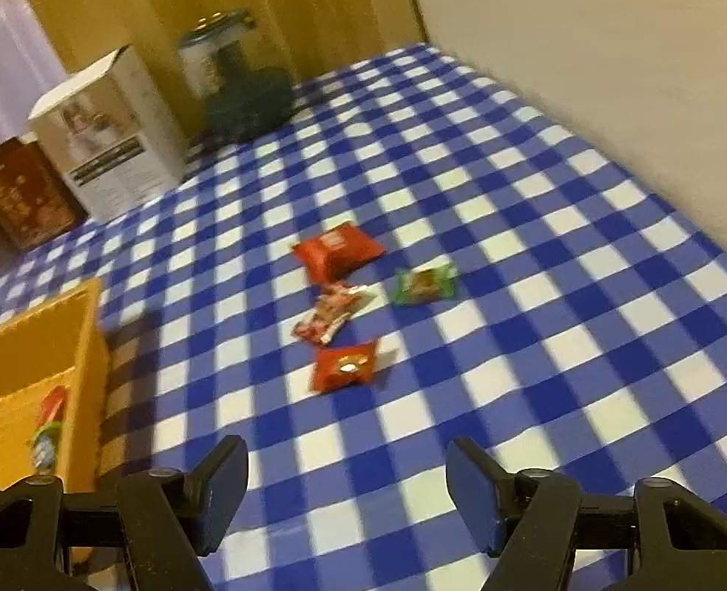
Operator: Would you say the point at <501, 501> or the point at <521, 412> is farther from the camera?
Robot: the point at <521, 412>
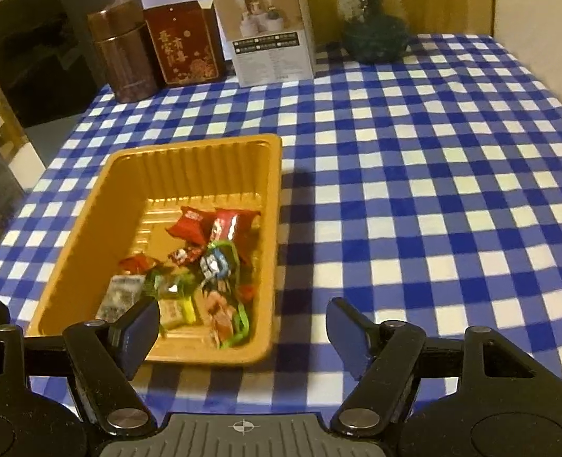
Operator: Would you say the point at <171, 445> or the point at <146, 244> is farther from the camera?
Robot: the point at <146, 244>
